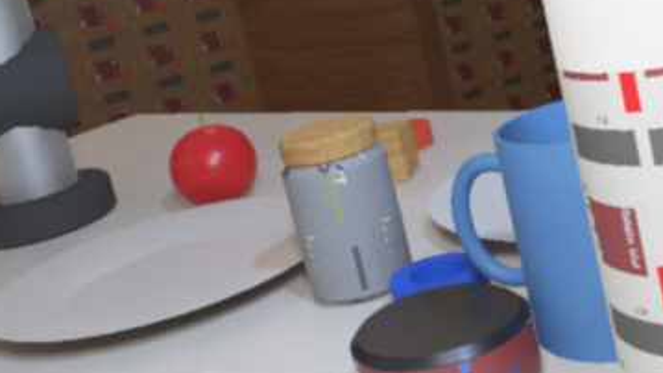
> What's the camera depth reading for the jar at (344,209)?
About 621 millimeters.
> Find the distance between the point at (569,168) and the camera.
About 469 millimeters.
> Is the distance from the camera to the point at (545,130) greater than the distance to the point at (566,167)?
Yes.
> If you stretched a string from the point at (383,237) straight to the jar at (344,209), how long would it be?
About 30 millimeters.
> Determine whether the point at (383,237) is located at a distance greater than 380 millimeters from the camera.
Yes.
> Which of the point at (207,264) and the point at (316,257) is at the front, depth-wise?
The point at (316,257).
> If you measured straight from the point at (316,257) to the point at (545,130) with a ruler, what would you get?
About 165 millimeters.
